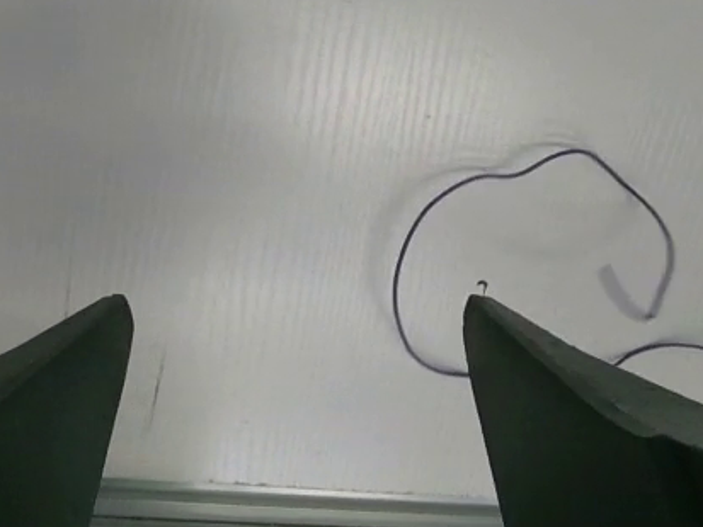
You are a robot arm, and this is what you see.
- Would the point at (247, 354) be more than 50 cm from the camera in this shot?
- No.
- Compute the norm of the vector from the point at (247, 354) to the point at (520, 395).
- 19.2 cm.
- Give the depth of the point at (489, 199) relative to the camera.
- 29.1 cm.
- Of the point at (217, 303) and the point at (79, 408), which sits deeper in the scene?
- The point at (217, 303).
- Please tell me the depth of the point at (700, 147) as seen from the camera.
- 30.6 cm.
- Tell me how much more distant the point at (579, 31) is than the point at (520, 395).
- 15.9 cm.
- I need the actual distance from the point at (579, 31) to the point at (489, 199), not the on-screen one.
- 7.8 cm.
